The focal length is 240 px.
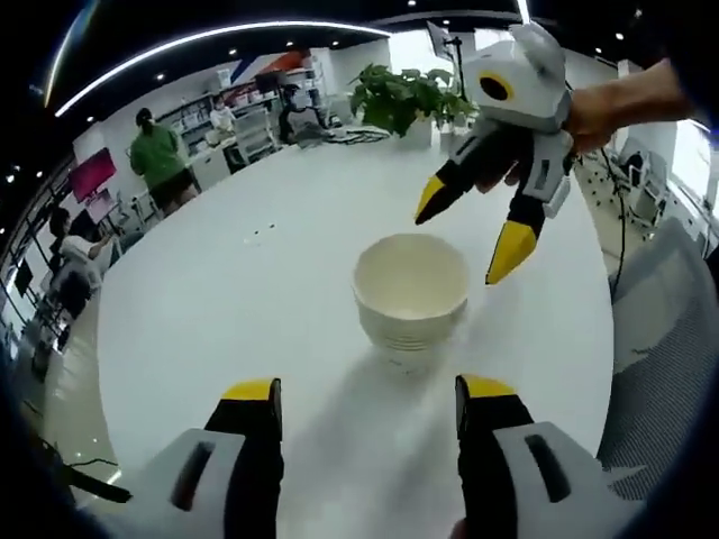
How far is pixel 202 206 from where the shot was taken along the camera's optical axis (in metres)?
0.65

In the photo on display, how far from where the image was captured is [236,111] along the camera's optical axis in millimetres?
3508

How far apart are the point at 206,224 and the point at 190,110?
450.8 centimetres

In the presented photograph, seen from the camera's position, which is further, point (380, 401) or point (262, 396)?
point (380, 401)

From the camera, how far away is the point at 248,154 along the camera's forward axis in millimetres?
2274

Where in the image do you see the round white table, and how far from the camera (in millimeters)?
(225, 326), 276 millimeters

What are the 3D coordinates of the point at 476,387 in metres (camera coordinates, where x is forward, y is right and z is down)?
(0.087, 0.049, 0.052)

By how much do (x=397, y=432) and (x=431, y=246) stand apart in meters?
0.16

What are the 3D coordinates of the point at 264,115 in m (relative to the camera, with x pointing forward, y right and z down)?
(2.163, -1.177, -1.817)

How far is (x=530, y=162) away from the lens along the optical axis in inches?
5.35

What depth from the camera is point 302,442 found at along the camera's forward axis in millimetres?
170

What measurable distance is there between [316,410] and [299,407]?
0.70 inches

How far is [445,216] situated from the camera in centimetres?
39.5

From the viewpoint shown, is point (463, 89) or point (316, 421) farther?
point (463, 89)

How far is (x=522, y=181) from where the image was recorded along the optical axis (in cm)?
14.2

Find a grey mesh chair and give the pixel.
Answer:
(674, 337)

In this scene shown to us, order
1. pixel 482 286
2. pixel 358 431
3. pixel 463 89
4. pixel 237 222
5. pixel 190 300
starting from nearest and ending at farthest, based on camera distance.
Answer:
pixel 358 431, pixel 482 286, pixel 190 300, pixel 237 222, pixel 463 89

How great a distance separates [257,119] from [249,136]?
227 mm

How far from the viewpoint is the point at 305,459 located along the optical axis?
157mm

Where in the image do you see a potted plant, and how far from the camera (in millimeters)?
(399, 99), 552 millimeters
